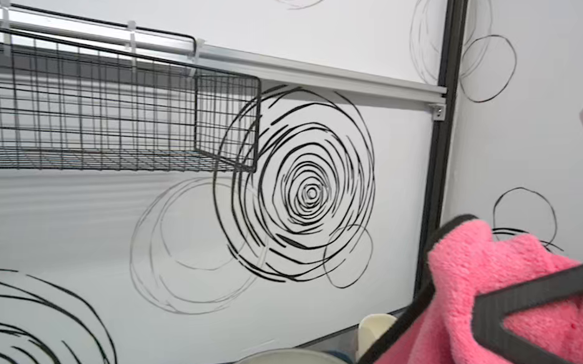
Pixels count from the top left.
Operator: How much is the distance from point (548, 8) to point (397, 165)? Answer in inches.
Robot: 14.1 in
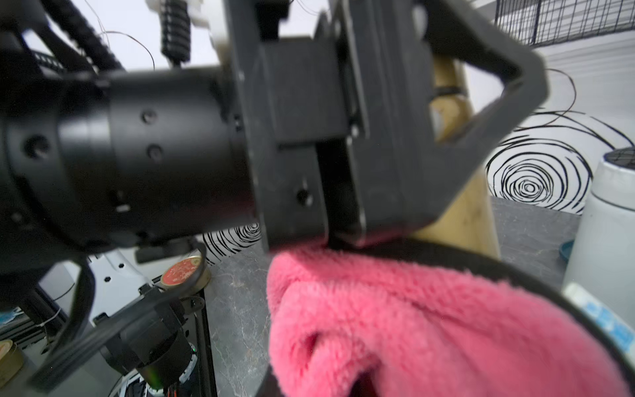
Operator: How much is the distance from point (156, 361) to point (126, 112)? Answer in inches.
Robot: 14.4 in
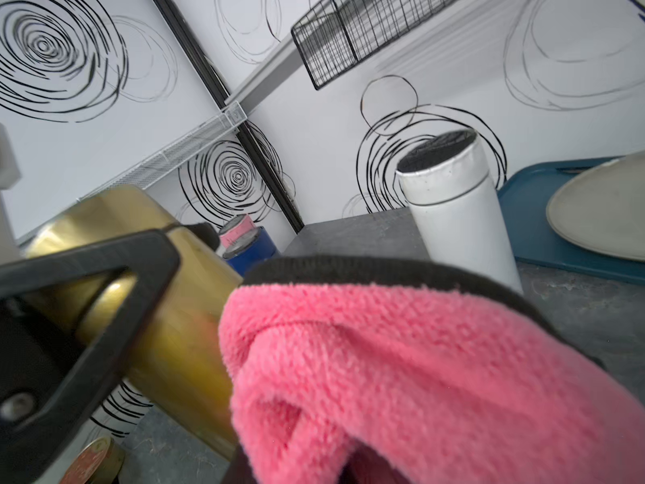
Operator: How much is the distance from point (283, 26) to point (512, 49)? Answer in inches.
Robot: 17.1 in
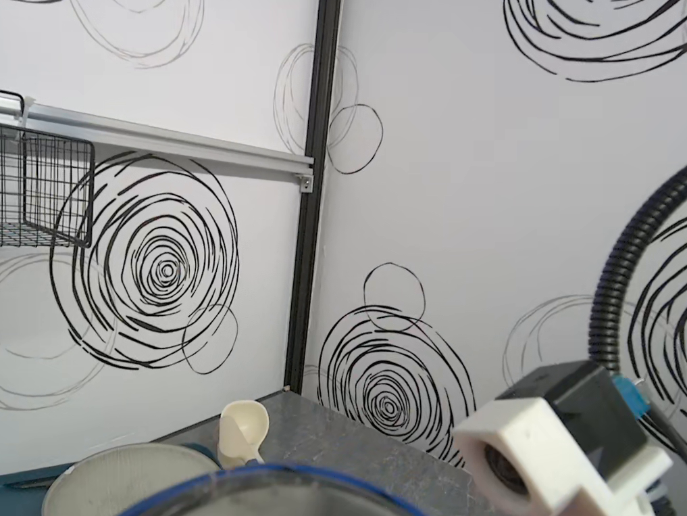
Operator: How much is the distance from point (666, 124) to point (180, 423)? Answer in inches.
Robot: 30.6 in
